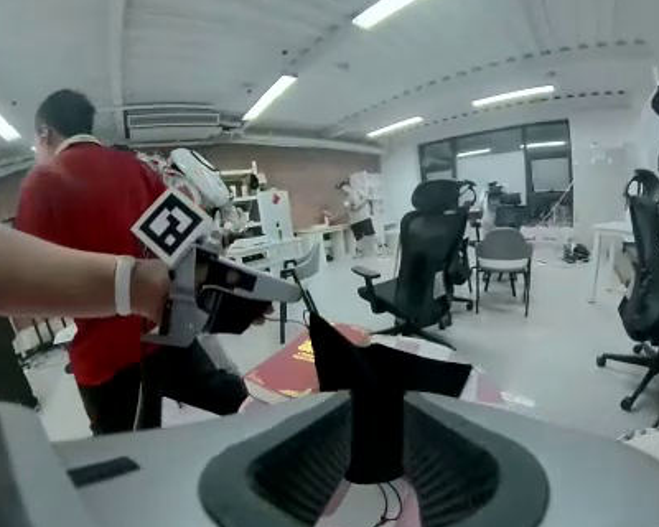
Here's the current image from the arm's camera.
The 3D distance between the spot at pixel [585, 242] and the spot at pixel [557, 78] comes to 2.7 meters.
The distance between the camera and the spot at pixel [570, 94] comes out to 2.5 meters.
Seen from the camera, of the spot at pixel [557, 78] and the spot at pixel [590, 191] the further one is the spot at pixel [590, 191].
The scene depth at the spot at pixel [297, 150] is 4.9 meters.
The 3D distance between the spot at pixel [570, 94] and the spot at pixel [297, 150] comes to 5.2 meters.
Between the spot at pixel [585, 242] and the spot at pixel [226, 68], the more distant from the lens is the spot at pixel [585, 242].
